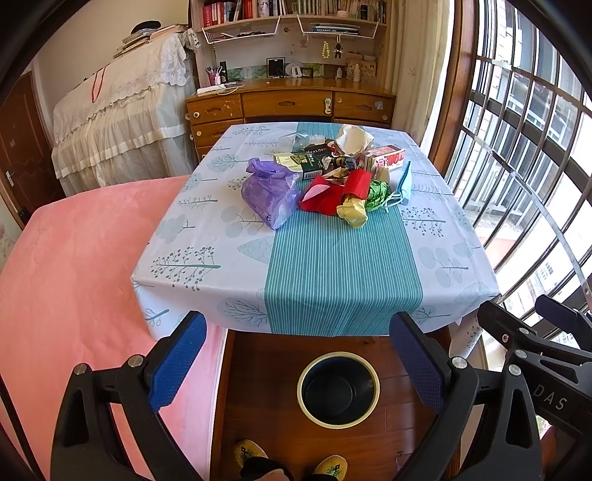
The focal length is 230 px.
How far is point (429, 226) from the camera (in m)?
0.382
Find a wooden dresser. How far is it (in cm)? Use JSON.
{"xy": [342, 101], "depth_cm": 99.8}
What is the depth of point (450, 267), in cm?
32.2
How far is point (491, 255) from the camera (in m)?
0.701
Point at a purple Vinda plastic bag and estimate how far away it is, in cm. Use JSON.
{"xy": [270, 191], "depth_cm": 36.4}
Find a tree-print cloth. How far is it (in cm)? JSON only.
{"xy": [317, 276], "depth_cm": 31.9}
